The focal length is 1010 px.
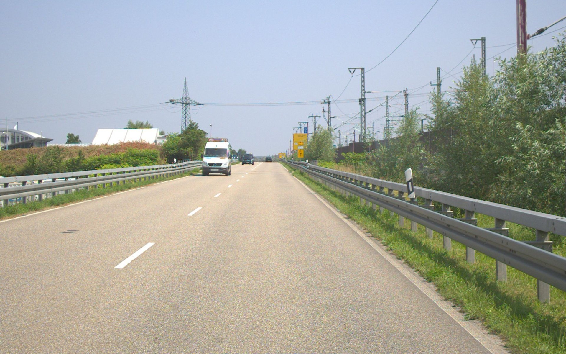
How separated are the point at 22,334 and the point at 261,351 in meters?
2.05

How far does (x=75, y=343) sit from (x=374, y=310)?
10.7 ft

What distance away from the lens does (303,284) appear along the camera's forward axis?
11.9 metres

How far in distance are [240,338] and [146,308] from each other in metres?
1.91

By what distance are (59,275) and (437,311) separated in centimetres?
496

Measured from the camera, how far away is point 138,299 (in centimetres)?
1047

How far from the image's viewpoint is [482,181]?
28.4m

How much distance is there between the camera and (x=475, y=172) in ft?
93.4

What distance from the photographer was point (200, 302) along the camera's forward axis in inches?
407

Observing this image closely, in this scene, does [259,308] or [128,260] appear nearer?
[259,308]

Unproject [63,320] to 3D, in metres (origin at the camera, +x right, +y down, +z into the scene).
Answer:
(-1.97, 1.32, 9.14)

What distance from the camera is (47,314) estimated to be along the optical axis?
953cm

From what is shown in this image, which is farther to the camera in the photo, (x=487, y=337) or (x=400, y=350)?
(x=487, y=337)

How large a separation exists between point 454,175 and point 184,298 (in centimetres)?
1979

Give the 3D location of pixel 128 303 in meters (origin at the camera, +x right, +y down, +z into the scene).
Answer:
(-1.55, 1.31, 10.26)

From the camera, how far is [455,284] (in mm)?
11432

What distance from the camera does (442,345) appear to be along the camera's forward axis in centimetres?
819

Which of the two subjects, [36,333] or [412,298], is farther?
[412,298]

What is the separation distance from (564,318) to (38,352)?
4.61 metres

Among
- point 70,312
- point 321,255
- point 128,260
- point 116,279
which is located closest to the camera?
point 70,312

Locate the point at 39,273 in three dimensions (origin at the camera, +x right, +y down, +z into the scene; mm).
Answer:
(-3020, 1248, 12633)

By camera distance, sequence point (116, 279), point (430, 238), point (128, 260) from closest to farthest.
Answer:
point (116, 279) → point (128, 260) → point (430, 238)

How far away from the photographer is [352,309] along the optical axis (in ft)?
33.1
